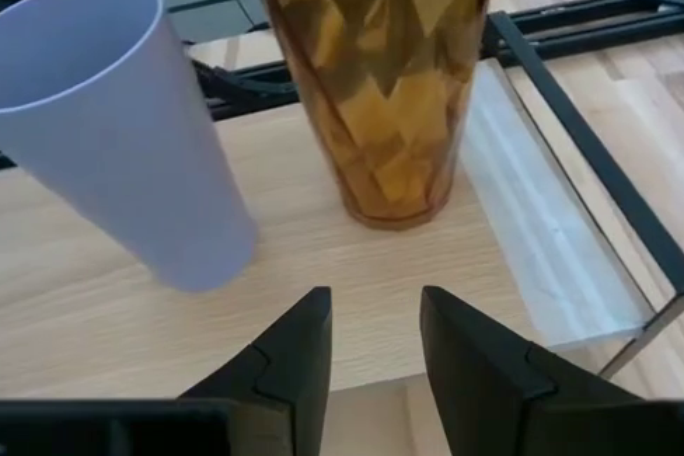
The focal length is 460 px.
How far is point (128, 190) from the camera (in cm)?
17.1
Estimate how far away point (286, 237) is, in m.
0.250
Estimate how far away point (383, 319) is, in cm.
21.5
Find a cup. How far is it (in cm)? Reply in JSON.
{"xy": [111, 132], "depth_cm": 14.9}
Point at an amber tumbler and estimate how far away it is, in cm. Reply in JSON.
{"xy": [379, 28], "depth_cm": 14.7}
